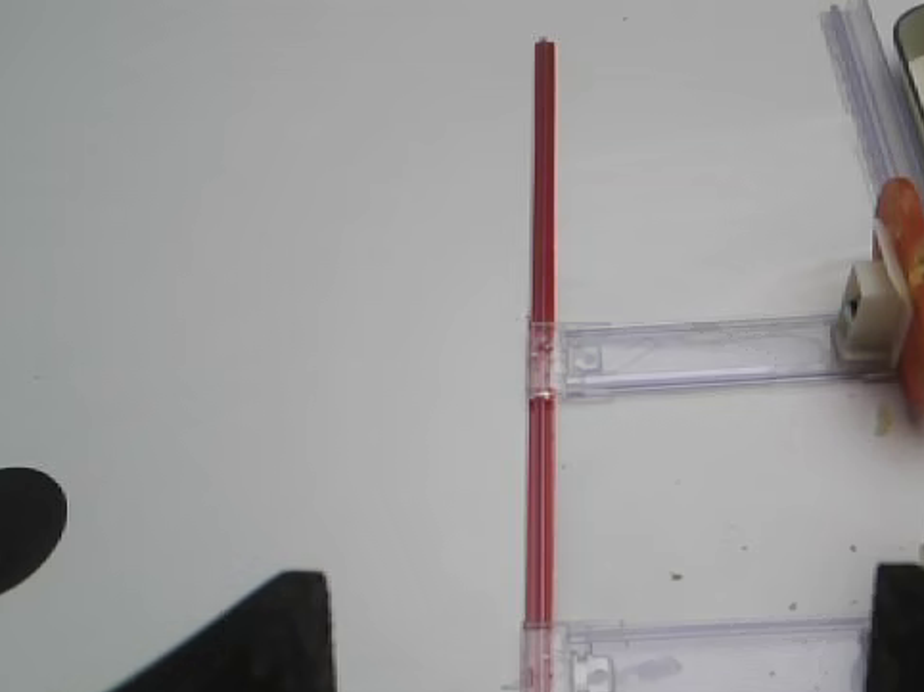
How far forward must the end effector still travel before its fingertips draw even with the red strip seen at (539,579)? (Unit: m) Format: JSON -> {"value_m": 0.179}
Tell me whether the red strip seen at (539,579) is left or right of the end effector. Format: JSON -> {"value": "left"}
